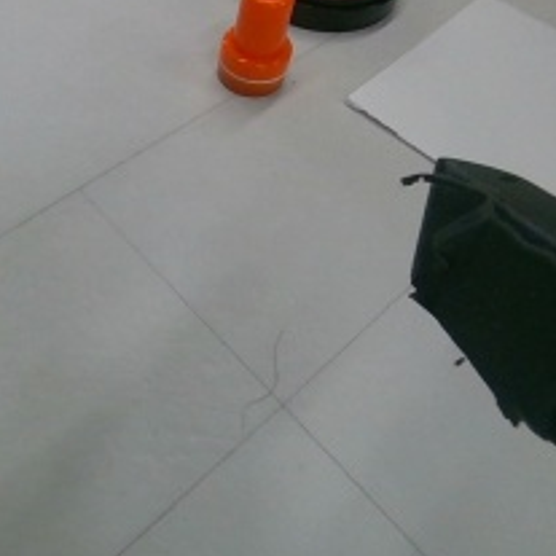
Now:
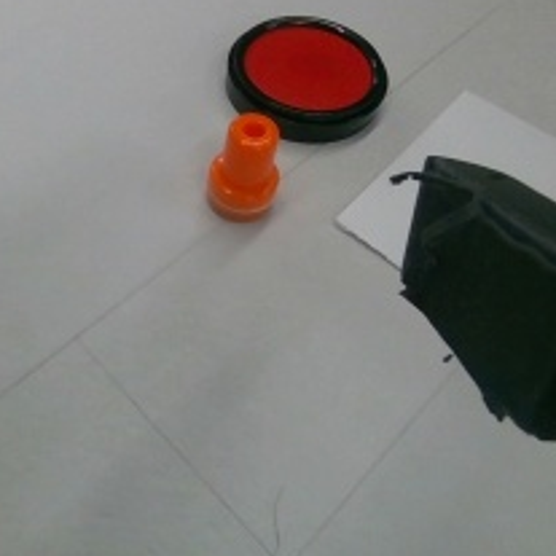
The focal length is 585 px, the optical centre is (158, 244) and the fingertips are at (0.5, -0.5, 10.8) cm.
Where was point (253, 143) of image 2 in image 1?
[269, 1]
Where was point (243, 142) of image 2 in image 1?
[258, 0]
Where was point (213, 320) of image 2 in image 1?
[219, 181]
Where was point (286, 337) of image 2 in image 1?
[292, 199]
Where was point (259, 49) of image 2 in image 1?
out of view
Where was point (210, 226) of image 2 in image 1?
[220, 99]
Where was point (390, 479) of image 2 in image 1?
[394, 329]
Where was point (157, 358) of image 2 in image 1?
[161, 211]
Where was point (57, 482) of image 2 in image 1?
[55, 314]
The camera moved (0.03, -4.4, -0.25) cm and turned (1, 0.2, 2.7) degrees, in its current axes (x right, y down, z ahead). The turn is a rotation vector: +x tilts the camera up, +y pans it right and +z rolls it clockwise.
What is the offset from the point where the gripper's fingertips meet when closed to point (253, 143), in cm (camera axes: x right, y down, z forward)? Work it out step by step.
Match in image 1: (269, 1)
Lens distortion: small
With the camera's turn undone = (269, 1) rotated by (-1, -0.2, -2.7) degrees = (255, 8)
Disparity in y = 8 - 143 = -135 px
Pixels from centre = 8 - 244 = -236 px
Depth = (focal length * move down - pixels from centre * move ahead) / disparity = (585 * (-4.4) - (-236) * (-0.25)) / (-135) = (-2574 - 59) / (-135) = -2633 / (-135) = 19.5 cm
Right of the camera = (x - centre x) * depth / focal length = (253 - 158) * 19.5 / 585 = 3.2 cm
Down from the camera = (y - centre y) * depth / focal length = (143 - 244) * 19.5 / 585 = -3.4 cm
Offset = (right, down, depth) - fingertips = (3.2, -3.4, 19.5) - (0.5, -0.5, 10.8) = (2.7, -2.9, 8.7) cm
Would closing now pinch that exact spot? no
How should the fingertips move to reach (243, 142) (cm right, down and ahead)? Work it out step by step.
Match in image 1: (258, 0)
Lens distortion: small
With the camera's turn undone = (258, 0) rotated by (-1, -0.2, -2.7) degrees = (244, 8)
Disparity in y = 8 - 142 = -134 px
Pixels from centre = 8 - 244 = -236 px
Depth = (focal length * move down - pixels from centre * move ahead) / disparity = (585 * (-4.4) - (-236) * (-0.25)) / (-134) = (-2574 - 59) / (-134) = -2633 / (-134) = 19.6 cm
Right of the camera = (x - centre x) * depth / focal length = (243 - 158) * 19.6 / 585 = 2.8 cm
Down from the camera = (y - centre y) * depth / focal length = (142 - 244) * 19.6 / 585 = -3.4 cm
Offset = (right, down, depth) - fingertips = (2.8, -3.4, 19.6) - (0.5, -0.5, 10.8) = (2.3, -2.9, 8.8) cm
Would closing now pinch that exact spot? no
